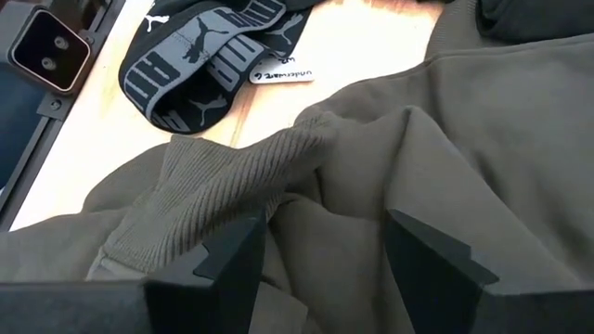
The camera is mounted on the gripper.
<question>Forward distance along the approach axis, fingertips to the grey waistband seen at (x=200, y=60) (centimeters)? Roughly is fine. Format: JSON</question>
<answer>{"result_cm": 11}</answer>
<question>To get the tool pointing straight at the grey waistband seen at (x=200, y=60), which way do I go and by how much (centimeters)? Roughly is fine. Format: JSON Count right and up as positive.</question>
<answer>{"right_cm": -7, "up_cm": 5}</answer>
